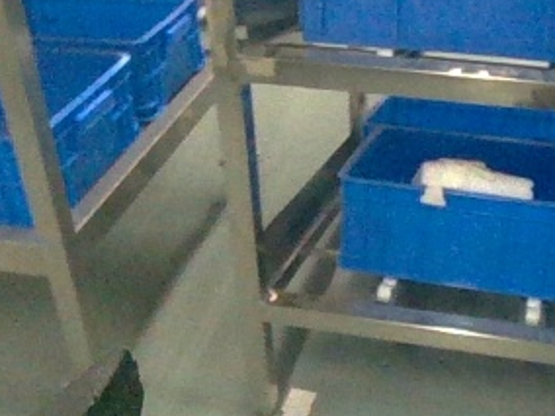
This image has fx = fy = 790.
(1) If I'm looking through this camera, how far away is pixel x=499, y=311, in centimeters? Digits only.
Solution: 131
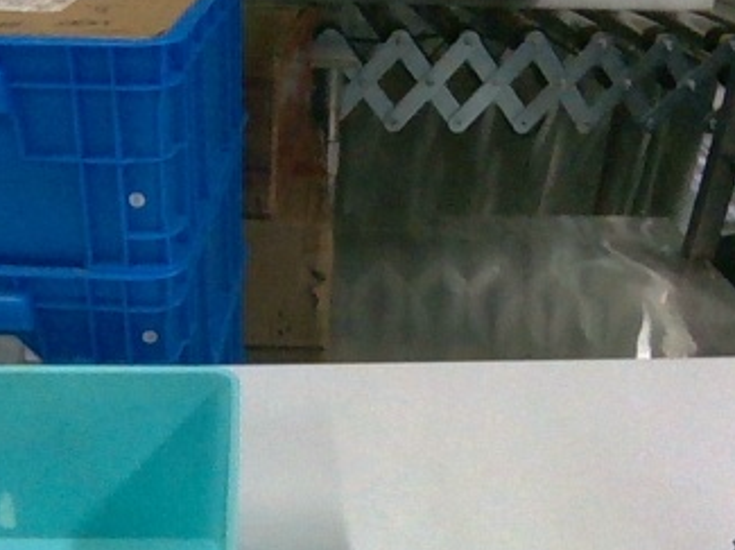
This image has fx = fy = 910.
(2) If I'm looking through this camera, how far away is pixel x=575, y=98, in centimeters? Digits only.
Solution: 159
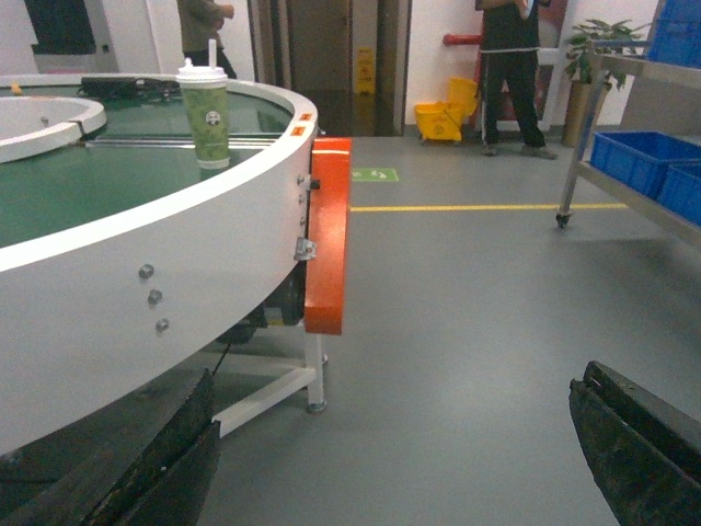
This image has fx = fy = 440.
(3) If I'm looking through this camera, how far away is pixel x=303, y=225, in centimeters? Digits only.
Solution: 95
